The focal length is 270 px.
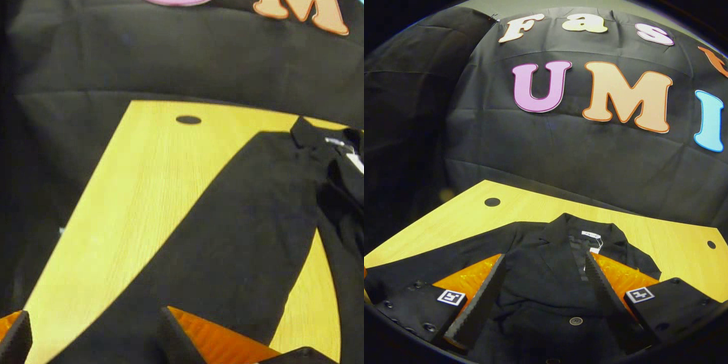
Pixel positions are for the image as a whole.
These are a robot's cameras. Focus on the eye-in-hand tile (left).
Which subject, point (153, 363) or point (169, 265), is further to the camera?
point (169, 265)

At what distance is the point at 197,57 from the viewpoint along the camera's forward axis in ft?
2.297

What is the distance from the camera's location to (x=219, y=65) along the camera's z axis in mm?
715

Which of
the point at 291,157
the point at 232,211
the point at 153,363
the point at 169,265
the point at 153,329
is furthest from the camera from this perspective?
the point at 291,157

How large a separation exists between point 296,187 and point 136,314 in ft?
0.888

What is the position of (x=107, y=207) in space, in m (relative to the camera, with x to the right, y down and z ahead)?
(-0.080, 0.032, 0.276)

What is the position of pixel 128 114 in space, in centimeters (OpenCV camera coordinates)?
(-10.9, -16.9, 55.0)

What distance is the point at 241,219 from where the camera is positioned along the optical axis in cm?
27.6

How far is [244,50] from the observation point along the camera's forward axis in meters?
0.682

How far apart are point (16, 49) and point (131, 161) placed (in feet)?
2.199

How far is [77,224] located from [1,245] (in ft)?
1.813

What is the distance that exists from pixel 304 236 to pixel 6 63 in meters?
0.905

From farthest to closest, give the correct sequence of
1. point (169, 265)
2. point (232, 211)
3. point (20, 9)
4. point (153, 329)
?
1. point (20, 9)
2. point (232, 211)
3. point (169, 265)
4. point (153, 329)

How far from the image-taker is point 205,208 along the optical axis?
288 mm

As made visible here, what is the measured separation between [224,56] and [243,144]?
16.67 inches

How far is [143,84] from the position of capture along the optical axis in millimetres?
745

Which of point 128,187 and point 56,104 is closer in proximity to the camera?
point 128,187

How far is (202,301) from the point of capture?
0.621 feet

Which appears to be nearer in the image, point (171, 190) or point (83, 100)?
point (171, 190)

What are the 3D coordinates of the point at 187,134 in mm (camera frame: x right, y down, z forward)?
(12, -96, 464)

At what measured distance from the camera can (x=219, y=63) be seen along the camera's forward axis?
2.330 feet

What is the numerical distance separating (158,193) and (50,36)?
2.306ft

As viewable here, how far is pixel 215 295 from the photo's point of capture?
195 millimetres
